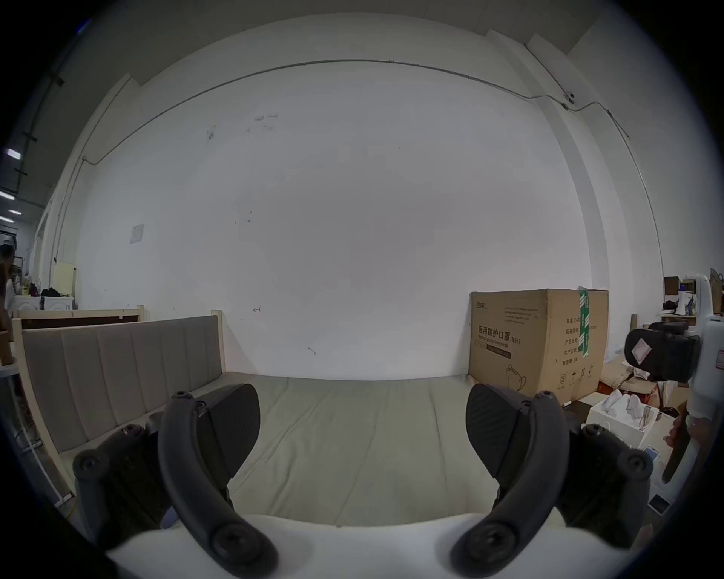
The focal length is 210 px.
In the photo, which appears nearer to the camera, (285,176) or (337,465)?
(337,465)

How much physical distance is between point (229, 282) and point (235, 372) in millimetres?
559

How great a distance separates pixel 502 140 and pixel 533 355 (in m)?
1.668

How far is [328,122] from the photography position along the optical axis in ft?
3.970

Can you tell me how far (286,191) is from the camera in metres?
1.185

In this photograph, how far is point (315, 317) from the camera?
3.809 ft

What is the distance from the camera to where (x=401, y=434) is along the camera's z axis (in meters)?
0.604

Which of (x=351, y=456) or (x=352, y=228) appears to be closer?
(x=351, y=456)

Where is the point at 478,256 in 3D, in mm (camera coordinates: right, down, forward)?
(716, -212, 1191)

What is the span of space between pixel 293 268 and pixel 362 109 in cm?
128.1

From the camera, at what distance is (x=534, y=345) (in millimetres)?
618

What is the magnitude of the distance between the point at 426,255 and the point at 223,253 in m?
1.248

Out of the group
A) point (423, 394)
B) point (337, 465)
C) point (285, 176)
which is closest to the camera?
point (337, 465)

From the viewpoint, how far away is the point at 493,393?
7.2cm

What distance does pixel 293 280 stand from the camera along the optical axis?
1167mm

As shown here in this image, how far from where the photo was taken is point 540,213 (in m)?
1.207

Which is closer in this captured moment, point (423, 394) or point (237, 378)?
point (423, 394)

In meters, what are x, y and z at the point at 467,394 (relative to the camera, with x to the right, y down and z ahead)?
(0.499, 0.495, 0.869)

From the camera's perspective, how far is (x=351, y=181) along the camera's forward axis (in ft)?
3.920

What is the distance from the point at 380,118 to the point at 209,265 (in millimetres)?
1550

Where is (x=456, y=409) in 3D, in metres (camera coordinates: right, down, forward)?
(0.384, 0.485, 0.735)

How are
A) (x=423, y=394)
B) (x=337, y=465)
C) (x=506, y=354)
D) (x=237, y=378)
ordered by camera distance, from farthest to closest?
(x=237, y=378) > (x=423, y=394) > (x=506, y=354) > (x=337, y=465)

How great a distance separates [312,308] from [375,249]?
0.482m
